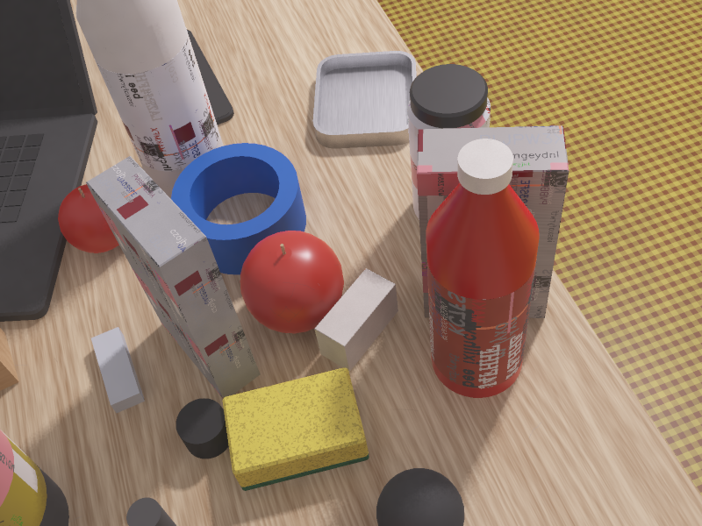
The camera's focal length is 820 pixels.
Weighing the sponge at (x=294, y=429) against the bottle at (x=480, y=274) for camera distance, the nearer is the bottle.
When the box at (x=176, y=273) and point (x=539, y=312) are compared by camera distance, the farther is point (x=539, y=312).
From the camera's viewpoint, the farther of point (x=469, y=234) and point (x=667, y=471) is point (x=667, y=471).
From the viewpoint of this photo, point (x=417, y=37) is 182.2 centimeters away.
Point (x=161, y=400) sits 62.9 centimeters from the camera.
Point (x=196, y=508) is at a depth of 57.5 centimeters.
